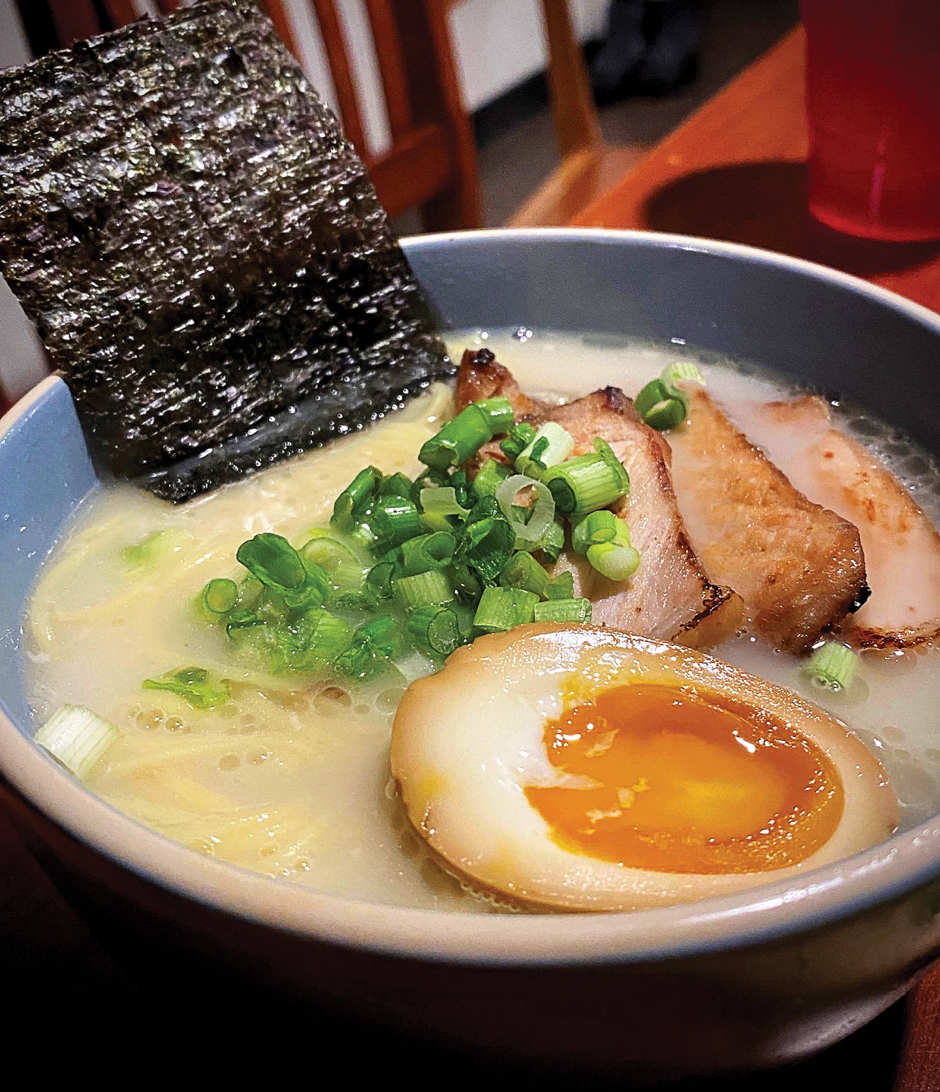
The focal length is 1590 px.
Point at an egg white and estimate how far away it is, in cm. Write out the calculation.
Location: (505, 757)
Opposite edges: (391, 752), (889, 787)
Span in the image = sqrt((889 - 391)^2 + (787 - 752)^2) = 499 px
True span ≈ 5.7 cm
Distance from the camera = focal length * true span / span in the image = 1590 * 5.7 / 499 = 18.2 cm
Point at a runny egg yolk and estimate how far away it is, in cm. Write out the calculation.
Location: (687, 784)
Opposite edges: (551, 762), (842, 804)
Span in the image = sqrt((842 - 551)^2 + (804 - 762)^2) = 294 px
True span ≈ 3.2 cm
Distance from the camera = focal length * true span / span in the image = 1590 * 3.2 / 294 = 17.3 cm
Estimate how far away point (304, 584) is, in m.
0.215
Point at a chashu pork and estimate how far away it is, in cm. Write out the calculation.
Location: (645, 513)
Opposite edges: (487, 350), (713, 644)
Span in the image = sqrt((713 - 487)^2 + (644 - 350)^2) = 371 px
True span ≈ 5.0 cm
Distance from the camera = focal length * true span / span in the image = 1590 * 5.0 / 371 = 21.4 cm
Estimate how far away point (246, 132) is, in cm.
24.9
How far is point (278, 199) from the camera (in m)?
0.250
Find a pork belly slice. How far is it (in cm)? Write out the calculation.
Location: (763, 532)
Opposite edges: (684, 425), (833, 626)
Span in the image = sqrt((833 - 684)^2 + (626 - 425)^2) = 250 px
True span ≈ 3.4 cm
Distance from the camera = focal length * true span / span in the image = 1590 * 3.4 / 250 = 21.6 cm
